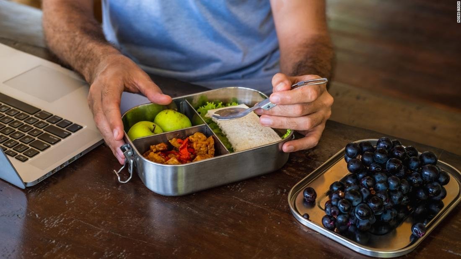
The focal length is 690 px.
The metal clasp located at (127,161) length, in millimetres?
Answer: Somewhere around 43 millimetres.
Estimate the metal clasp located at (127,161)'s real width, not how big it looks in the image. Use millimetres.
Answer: Close to 23 millimetres.
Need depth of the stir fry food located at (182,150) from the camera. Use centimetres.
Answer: Estimated at 78.7 centimetres.
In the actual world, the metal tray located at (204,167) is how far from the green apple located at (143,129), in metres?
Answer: That's roughly 0.099 metres.
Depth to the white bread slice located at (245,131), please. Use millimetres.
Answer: 831 millimetres from the camera.
